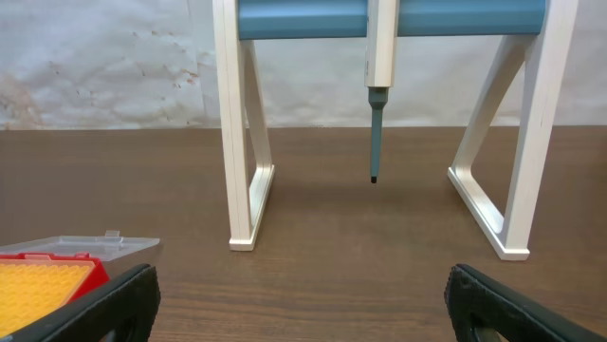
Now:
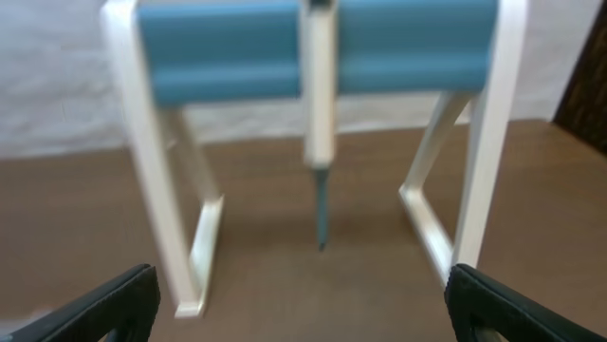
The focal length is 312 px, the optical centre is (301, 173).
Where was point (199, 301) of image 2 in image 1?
[250, 237]
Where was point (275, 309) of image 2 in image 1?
[321, 252]
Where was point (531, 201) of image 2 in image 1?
[592, 190]
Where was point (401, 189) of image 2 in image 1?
[449, 168]
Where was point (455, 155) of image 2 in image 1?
[506, 149]
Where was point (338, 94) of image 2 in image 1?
[398, 32]
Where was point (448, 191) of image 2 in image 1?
[498, 176]
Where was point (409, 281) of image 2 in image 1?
[456, 243]
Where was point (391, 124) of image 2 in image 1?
[438, 122]
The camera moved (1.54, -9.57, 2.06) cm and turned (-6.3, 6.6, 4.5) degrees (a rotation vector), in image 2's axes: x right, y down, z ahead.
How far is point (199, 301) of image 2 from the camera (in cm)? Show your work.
In image 1: (250, 237)
Lens distortion: small
Corrected for the turn = (250, 237) rotated by (6.3, -6.6, -4.5) degrees = (217, 208)
Shift in y = 208 - 301 = -93 px
Pixels from centre = 208 - 173 = 35 px
Depth = (focal length · move down - pixels from centre · move ahead) / shift = (312 · (-9.57) - 35 · 2.06) / (-93) = (-2985.84 - 72.1) / (-93) = -3057.94 / (-93) = 32.9 cm
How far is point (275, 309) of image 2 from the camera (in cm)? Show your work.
In image 1: (321, 252)
Lens distortion: small
Corrected for the turn = (321, 252) rotated by (6.3, -6.6, -4.5) degrees = (290, 216)
Shift in y = 216 - 309 = -93 px
Pixels from centre = 216 - 173 = 43 px
Depth = (focal length · move down - pixels from centre · move ahead) / shift = (312 · (-9.57) - 43 · 2.06) / (-93) = (-2985.84 - 88.58) / (-93) = -3074.42 / (-93) = 33.1 cm
